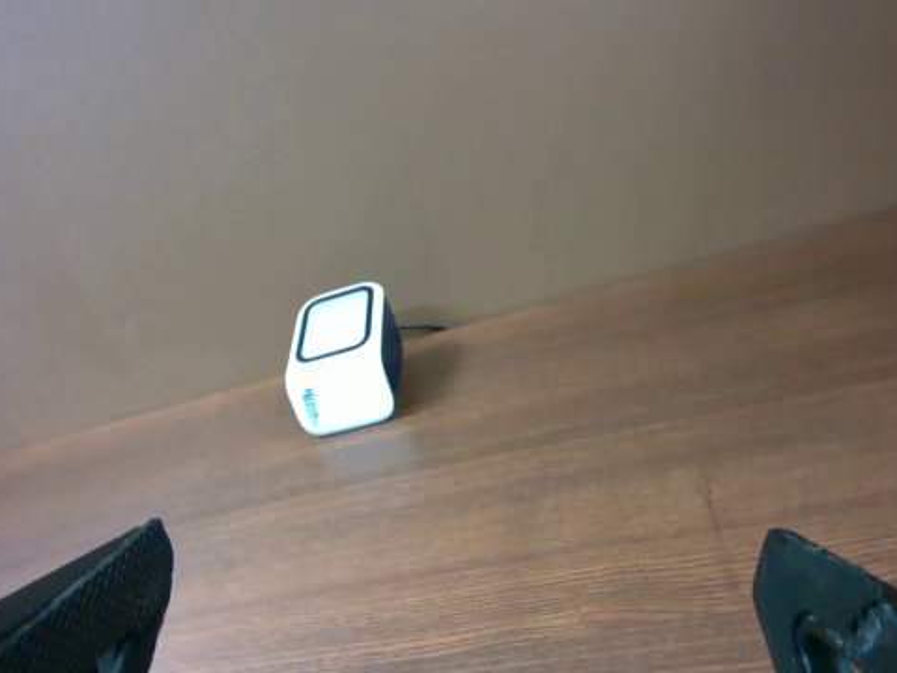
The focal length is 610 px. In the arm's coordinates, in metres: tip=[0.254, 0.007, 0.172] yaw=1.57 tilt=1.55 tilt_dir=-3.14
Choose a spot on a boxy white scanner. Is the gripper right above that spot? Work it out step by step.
Boxy white scanner: pixel (346, 346)
Going straight down, the gripper lands: below the image
Gap right in the image: about -0.145 m
Gap up in the image: about 0.391 m
Image right, in the arm's axes = (cos(yaw), sin(yaw)) = (cos(1.57), sin(1.57)) = (0.001, 1.000)
Image up, in the arm's axes = (-sin(yaw), cos(yaw)) = (-1.000, 0.001)
Move = gap right * image right + gap up * image up = -0.145 * (0.001, 1.000) + 0.391 * (-1.000, 0.001) = (-0.391, -0.145) m
New position = tip + move = (0.254, 0.007) + (-0.391, -0.145) = (-0.137, -0.138) m
Distance to move = sqrt((-0.391)^2 + (-0.145)^2) = 0.417 m
Lined up (within 0.02 m)? 0.417 >= 0.02, so no
